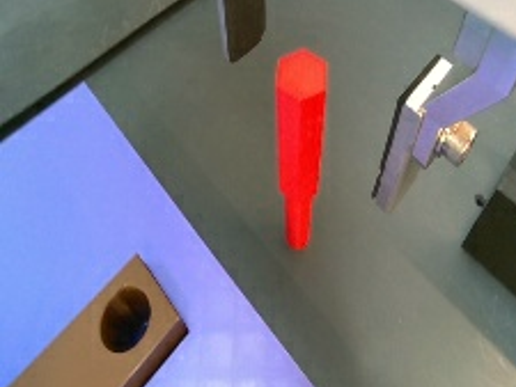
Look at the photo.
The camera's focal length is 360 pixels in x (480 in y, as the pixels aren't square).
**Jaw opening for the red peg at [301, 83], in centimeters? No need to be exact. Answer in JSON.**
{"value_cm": 2}

